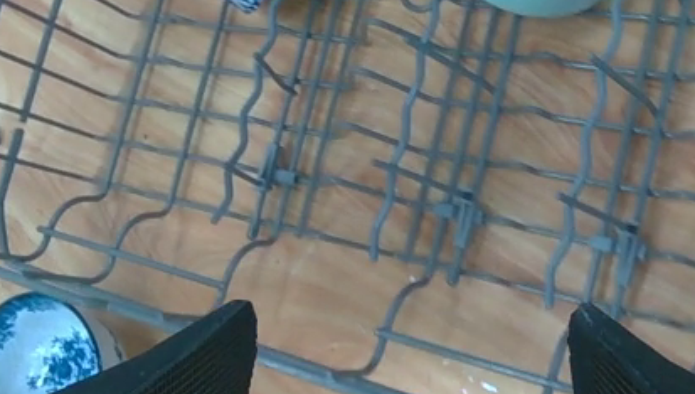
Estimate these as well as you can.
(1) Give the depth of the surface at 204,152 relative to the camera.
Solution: Approx. 477 millimetres.
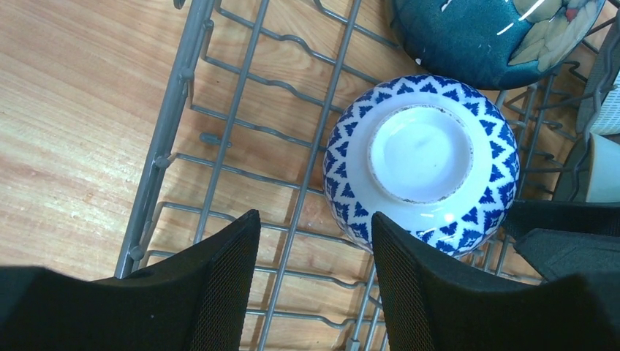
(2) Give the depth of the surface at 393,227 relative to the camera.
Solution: Approx. 119 millimetres.
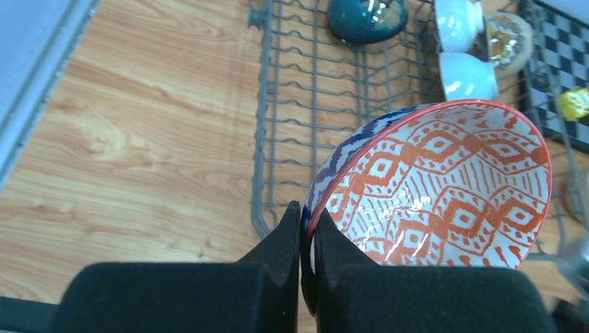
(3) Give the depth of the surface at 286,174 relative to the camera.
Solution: Approx. 429 millimetres.
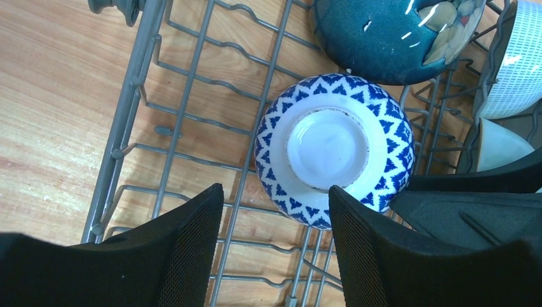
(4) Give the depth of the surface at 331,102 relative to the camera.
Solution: Approx. 162 millimetres.
